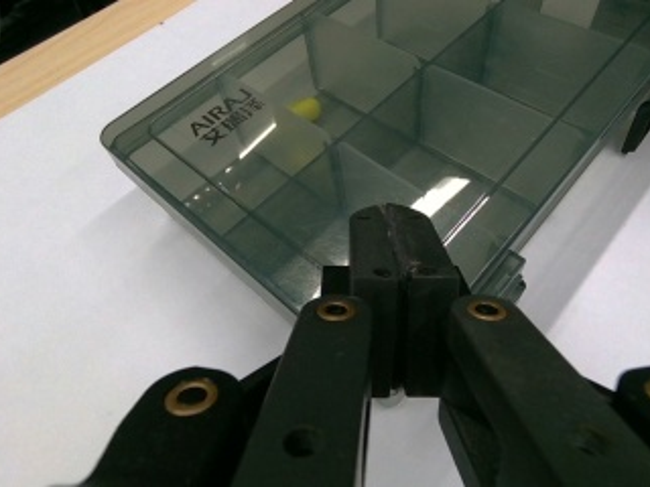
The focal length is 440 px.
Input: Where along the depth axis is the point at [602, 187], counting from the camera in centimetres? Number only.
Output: 16.8
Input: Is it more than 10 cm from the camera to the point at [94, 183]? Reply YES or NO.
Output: YES.
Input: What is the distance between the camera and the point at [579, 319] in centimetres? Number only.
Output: 14.2
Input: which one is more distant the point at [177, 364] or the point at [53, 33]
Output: point at [53, 33]
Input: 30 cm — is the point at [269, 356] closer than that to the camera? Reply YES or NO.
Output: YES.
